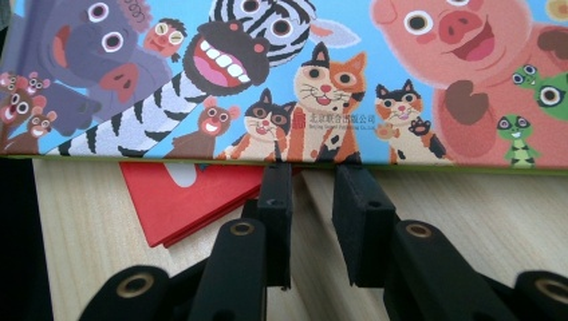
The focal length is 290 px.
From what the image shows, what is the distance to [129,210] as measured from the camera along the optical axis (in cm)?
11.7

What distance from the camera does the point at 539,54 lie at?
88 millimetres

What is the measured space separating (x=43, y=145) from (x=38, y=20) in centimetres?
4.9

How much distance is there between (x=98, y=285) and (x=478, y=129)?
5.46 inches

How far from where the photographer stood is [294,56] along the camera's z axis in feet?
0.31

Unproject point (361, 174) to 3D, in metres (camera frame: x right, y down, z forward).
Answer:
(0.021, 0.004, 0.081)

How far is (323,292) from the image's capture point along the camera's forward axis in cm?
10.1

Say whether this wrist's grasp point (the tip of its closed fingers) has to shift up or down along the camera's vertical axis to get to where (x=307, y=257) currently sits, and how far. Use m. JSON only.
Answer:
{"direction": "down", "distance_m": 0.029}

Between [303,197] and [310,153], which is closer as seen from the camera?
[310,153]

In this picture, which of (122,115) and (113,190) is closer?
(122,115)

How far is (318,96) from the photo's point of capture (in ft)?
0.29

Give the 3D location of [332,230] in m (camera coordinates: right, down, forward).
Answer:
(0.018, 0.026, 0.109)

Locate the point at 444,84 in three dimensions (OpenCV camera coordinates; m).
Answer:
(0.049, -0.023, 0.088)

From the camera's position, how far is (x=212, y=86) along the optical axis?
94 millimetres

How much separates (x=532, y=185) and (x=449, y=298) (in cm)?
9.6

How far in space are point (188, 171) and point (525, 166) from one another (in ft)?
0.36

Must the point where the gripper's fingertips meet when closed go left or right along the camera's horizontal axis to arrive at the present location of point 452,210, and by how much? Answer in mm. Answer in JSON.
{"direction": "right", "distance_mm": 55}

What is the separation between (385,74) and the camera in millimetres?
90

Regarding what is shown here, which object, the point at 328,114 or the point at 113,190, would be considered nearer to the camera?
the point at 328,114

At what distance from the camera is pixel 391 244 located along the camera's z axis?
65 millimetres

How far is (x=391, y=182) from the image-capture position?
0.10 m

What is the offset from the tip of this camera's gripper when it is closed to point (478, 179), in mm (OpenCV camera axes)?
(68, 1, 1)

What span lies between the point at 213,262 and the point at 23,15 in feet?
0.40

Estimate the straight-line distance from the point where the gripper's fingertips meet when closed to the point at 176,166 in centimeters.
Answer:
5.1

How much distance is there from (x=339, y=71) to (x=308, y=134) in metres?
0.02
